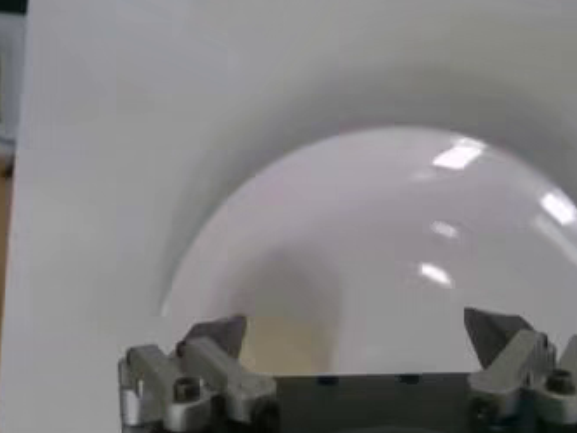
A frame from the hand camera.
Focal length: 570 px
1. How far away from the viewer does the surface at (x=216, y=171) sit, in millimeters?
About 397 mm.
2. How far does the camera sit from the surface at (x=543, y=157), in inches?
About 15.2 in.
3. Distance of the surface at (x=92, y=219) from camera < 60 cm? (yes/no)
Yes.
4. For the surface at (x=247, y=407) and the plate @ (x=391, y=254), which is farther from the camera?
The plate @ (x=391, y=254).
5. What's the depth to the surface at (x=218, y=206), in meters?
About 0.398 m.
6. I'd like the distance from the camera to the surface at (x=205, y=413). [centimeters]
About 15.6 cm.
